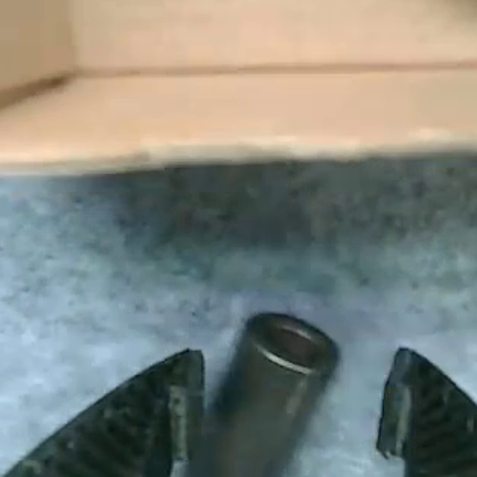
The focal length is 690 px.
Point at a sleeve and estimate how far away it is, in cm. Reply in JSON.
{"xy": [261, 409], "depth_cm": 11.5}
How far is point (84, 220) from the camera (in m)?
0.121
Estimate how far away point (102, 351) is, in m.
0.130
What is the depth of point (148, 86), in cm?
10.1
